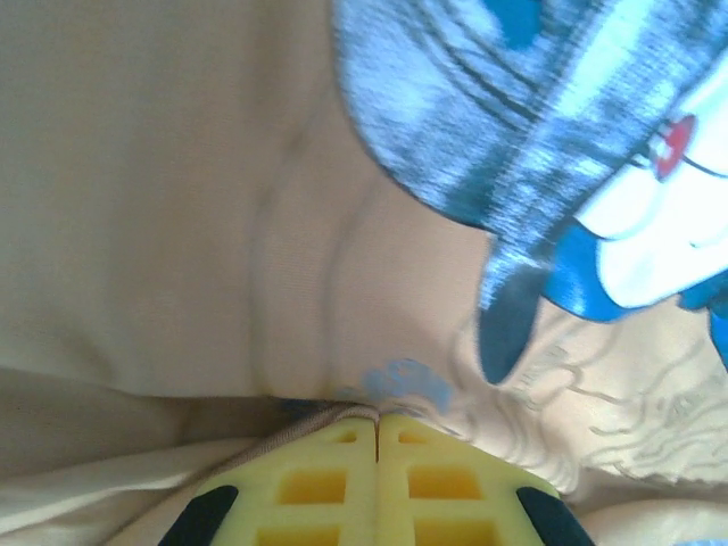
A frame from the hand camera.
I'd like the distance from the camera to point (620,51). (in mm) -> 87 mm
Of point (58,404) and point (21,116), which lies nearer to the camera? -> point (21,116)
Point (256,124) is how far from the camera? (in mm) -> 77 mm
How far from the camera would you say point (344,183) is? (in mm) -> 86 mm
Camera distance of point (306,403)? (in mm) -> 103 mm
